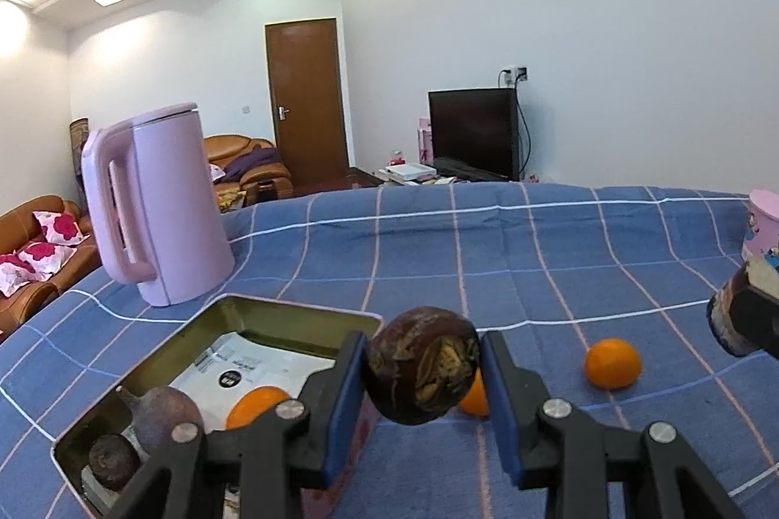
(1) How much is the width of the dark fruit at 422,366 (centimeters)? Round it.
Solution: 4 centimeters
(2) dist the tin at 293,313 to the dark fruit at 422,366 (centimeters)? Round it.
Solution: 17 centimeters
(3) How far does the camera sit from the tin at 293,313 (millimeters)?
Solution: 246 millimeters
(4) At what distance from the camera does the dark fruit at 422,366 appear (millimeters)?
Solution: 99 millimeters
